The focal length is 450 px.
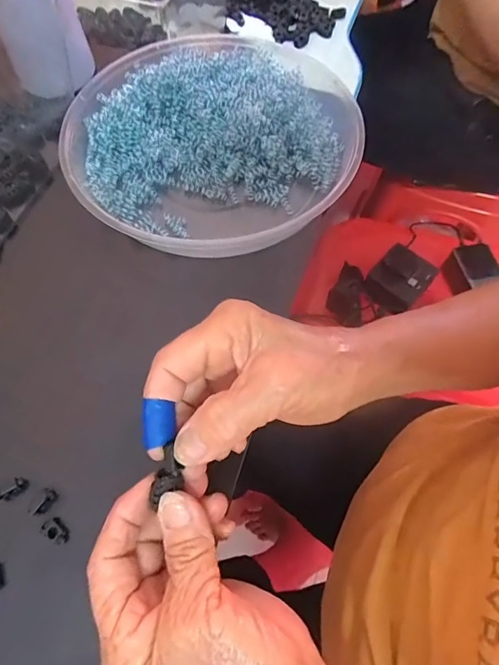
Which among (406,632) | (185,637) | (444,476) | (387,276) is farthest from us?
(387,276)

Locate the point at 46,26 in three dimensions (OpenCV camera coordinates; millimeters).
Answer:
(-166, -250, 354)

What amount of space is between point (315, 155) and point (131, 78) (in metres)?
0.178

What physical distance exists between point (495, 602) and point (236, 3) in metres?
0.747

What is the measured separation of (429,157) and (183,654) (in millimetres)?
733

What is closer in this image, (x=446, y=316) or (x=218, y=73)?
(x=446, y=316)

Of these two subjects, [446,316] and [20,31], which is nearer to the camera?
[446,316]

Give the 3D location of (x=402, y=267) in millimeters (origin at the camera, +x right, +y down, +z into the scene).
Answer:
(209, -89, 615)

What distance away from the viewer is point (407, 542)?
0.969 ft

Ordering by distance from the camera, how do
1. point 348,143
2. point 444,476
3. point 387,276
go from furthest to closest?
point 387,276, point 348,143, point 444,476

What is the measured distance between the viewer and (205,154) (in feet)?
1.220

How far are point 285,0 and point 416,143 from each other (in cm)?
28.3

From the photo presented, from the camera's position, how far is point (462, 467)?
0.985ft

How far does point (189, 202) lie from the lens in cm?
36.4

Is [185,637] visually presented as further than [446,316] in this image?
No

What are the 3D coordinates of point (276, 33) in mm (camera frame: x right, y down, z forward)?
(38, -414, 608)

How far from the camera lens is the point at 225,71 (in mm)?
385

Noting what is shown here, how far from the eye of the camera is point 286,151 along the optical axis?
0.369 metres

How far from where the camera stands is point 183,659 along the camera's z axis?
180mm

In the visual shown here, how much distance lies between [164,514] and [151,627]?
0.044 meters

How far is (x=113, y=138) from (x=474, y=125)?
0.524m

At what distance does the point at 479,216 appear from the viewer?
81.6 cm

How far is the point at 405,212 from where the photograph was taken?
2.799ft
